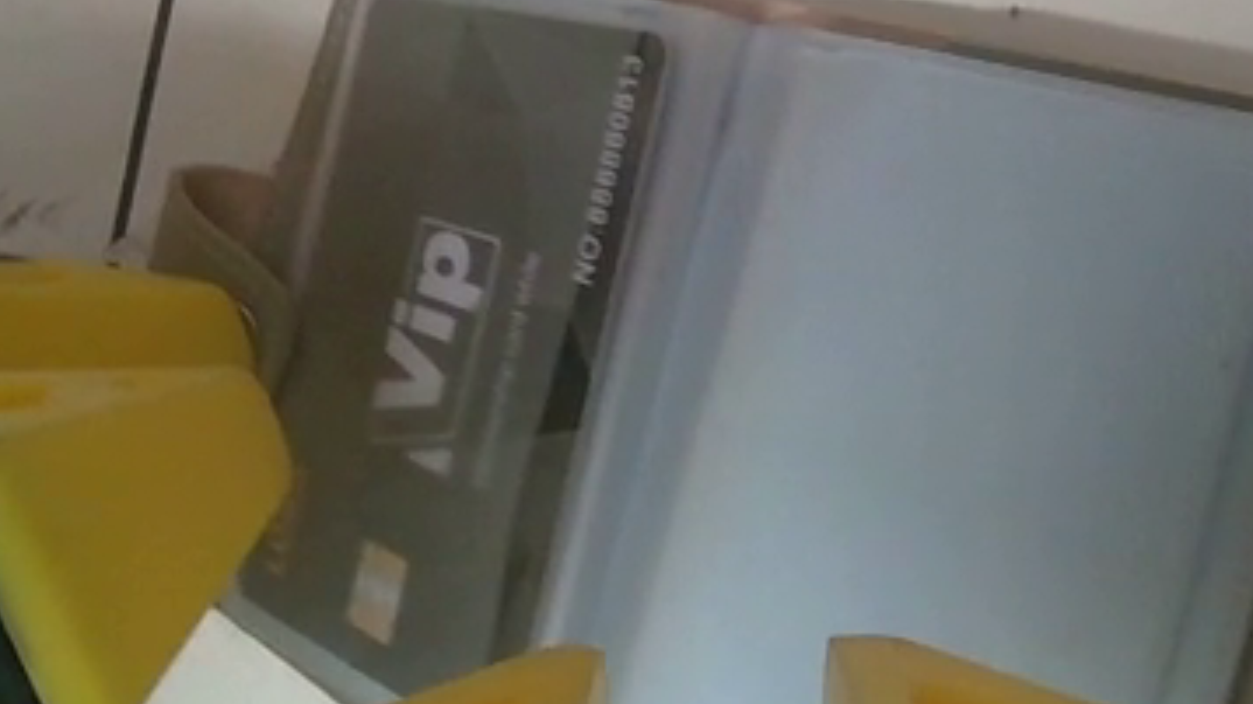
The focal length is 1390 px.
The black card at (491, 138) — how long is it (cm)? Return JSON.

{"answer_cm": 8.5}

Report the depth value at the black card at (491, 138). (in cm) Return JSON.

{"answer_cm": 17.4}

